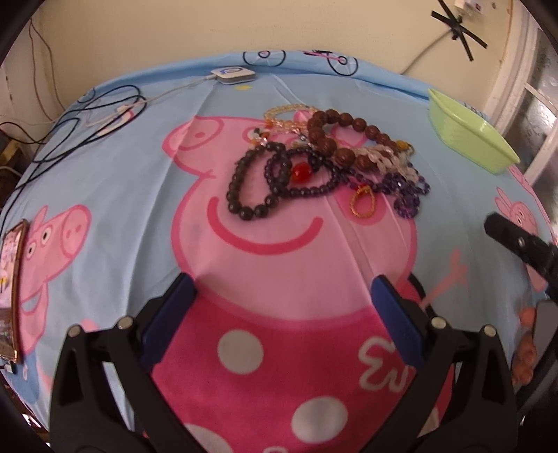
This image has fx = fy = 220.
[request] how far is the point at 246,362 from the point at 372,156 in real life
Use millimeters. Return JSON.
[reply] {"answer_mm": 165}
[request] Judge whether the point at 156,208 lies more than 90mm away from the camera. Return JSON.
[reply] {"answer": true}
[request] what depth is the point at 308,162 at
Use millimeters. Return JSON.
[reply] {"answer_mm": 172}
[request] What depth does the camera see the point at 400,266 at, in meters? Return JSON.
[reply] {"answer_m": 0.123}
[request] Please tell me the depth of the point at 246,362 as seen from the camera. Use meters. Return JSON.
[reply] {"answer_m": 0.089}
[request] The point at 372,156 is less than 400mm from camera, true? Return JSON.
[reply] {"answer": true}
